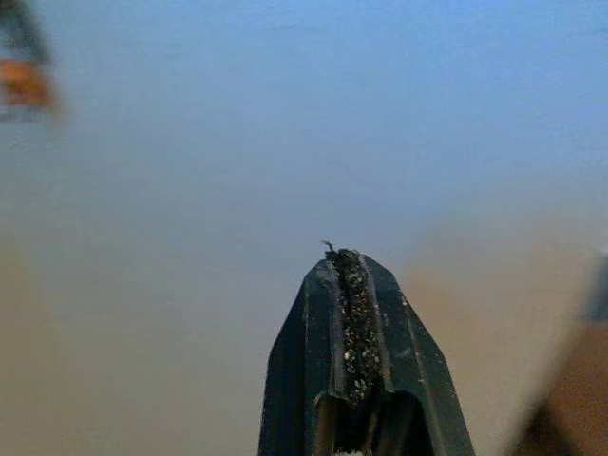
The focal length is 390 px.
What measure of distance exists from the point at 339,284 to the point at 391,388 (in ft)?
0.094

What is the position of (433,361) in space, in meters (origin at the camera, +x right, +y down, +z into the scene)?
(0.025, 0.026, 0.074)

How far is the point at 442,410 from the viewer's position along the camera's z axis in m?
0.068

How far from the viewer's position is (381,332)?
7.5 cm

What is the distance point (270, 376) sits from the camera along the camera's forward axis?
77mm

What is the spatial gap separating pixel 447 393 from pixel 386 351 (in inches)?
0.54

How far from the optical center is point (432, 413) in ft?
0.218

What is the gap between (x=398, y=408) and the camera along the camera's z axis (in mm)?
67

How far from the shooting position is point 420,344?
0.074 meters

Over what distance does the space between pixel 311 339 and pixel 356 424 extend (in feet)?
0.058

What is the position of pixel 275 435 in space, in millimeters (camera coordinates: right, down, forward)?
(-5, 38, 70)

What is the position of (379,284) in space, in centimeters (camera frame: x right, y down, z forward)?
(1.7, 1.3, 8.7)

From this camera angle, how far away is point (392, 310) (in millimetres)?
79

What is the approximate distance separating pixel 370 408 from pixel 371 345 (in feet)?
0.037

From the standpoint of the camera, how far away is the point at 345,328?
0.077 m

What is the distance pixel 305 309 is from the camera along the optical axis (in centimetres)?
8.6
